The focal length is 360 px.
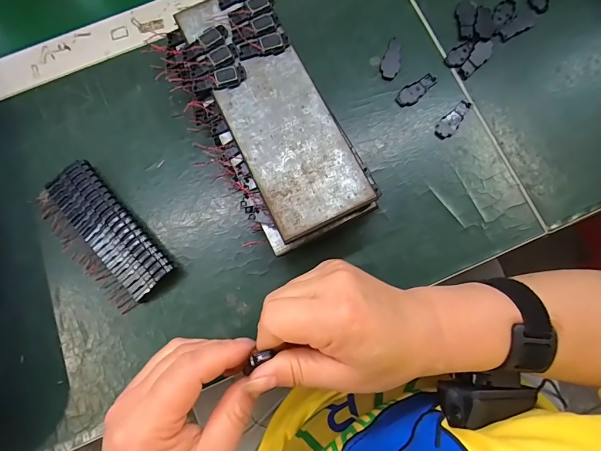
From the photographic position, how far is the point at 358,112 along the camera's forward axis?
0.31m

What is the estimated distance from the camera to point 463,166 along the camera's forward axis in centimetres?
29.5

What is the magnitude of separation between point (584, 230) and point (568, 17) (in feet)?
2.32

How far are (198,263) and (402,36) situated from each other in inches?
10.50

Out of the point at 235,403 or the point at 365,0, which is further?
the point at 365,0

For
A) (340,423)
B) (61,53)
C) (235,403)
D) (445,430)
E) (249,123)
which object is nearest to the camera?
(235,403)

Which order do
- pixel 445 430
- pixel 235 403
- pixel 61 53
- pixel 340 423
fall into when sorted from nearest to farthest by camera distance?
pixel 235 403 < pixel 445 430 < pixel 340 423 < pixel 61 53

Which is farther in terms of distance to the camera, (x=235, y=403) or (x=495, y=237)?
(x=495, y=237)

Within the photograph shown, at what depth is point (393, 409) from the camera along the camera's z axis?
0.865ft

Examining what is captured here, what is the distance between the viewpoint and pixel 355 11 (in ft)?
1.09

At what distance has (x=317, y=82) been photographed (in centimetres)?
31.9

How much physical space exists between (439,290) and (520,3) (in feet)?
0.95

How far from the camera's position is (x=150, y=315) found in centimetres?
27.8

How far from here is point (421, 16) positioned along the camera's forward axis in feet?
1.09

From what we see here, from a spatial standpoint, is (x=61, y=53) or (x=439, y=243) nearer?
(x=439, y=243)

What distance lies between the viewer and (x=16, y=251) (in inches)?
11.65

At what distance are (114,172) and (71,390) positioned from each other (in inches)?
6.70

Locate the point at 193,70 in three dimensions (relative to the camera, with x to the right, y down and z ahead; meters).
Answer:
(-0.080, -0.116, 0.274)

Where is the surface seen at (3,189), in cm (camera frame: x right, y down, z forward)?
(-24.7, -3.0, 30.7)

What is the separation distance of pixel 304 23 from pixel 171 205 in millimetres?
203

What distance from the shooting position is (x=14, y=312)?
28.5 cm

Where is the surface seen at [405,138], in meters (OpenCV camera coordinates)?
(0.089, -0.073, 0.306)

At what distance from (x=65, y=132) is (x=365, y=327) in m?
0.30
